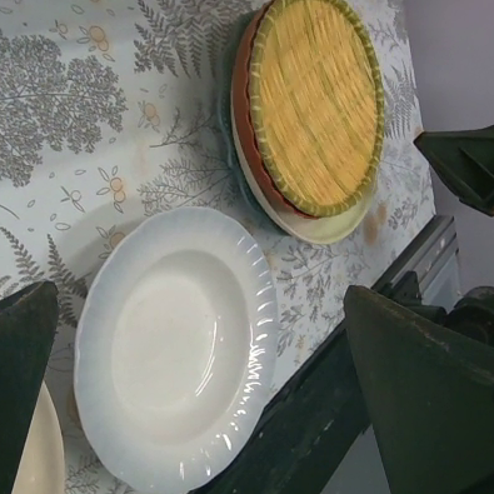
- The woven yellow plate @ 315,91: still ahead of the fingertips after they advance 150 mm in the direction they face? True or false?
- true
